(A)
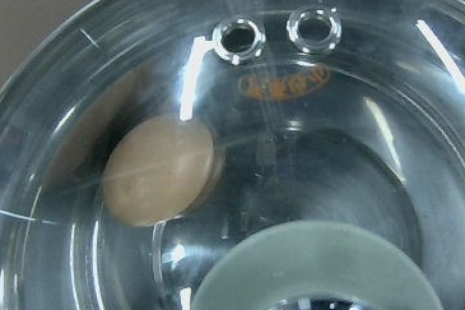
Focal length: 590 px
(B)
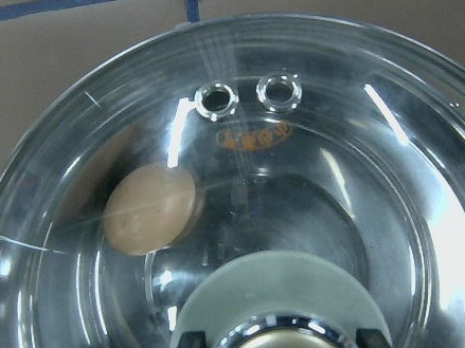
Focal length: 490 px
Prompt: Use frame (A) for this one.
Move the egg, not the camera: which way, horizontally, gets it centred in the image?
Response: right

